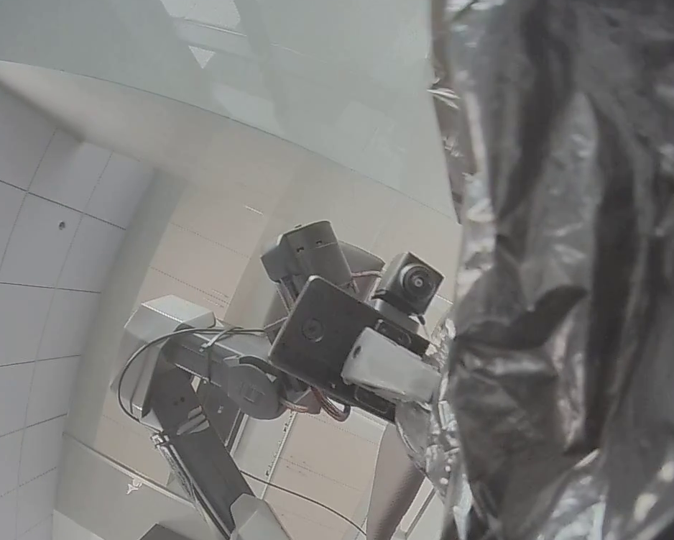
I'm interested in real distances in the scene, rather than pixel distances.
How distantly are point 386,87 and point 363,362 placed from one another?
3.593 feet

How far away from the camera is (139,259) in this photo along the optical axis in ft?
10.508

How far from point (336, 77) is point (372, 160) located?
29.1 centimetres

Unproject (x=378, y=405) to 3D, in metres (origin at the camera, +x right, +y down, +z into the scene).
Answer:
(0.020, 0.069, 0.182)

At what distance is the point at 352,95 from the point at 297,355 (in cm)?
106.1

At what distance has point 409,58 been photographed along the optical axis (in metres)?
1.109

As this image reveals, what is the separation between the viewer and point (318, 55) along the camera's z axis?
1127 millimetres

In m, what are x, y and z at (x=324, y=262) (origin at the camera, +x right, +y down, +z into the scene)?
(-0.009, -0.006, 0.290)

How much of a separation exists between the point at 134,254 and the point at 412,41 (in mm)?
2909

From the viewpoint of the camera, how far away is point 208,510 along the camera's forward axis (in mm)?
434

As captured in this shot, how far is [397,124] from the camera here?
1.076 m

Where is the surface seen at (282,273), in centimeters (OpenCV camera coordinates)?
(-4.1, 0.2, 28.7)

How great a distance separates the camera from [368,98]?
109.3 cm

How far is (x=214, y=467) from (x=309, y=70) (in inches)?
42.23

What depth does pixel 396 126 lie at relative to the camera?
1.074m

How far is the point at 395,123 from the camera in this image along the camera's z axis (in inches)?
42.35

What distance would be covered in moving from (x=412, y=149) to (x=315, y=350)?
974 millimetres

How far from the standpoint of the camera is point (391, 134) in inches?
42.15
